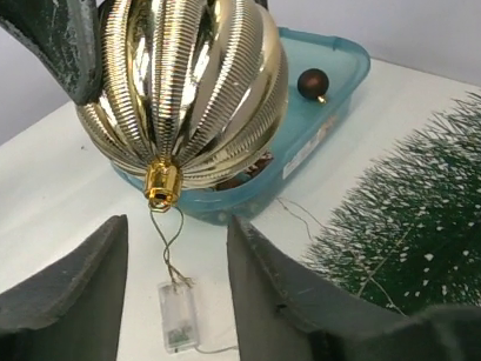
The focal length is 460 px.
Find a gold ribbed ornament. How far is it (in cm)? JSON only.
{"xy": [189, 109], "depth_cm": 12.9}
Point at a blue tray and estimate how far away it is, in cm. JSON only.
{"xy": [335, 64], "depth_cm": 68.8}
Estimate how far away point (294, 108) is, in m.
0.701
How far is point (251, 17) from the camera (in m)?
0.137
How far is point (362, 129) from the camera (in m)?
0.643
